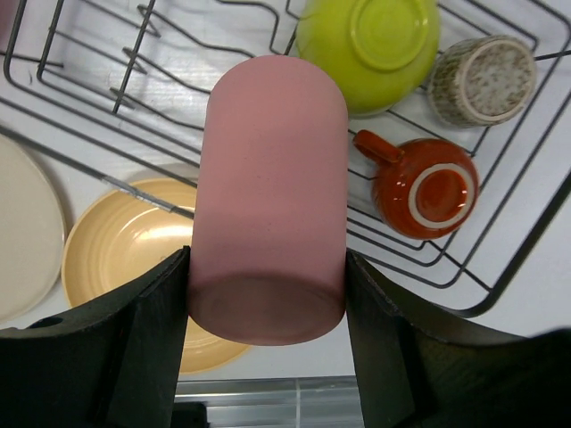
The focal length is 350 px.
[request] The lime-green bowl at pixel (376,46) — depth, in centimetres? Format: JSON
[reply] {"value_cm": 23.1}
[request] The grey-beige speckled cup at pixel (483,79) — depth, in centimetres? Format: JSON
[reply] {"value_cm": 26.1}
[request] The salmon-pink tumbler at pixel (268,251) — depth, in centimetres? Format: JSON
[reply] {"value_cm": 11.3}
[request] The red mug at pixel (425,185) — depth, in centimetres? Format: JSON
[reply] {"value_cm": 25.7}
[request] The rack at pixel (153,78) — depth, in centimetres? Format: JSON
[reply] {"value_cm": 30.0}
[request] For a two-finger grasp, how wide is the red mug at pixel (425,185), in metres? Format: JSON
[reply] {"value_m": 0.077}
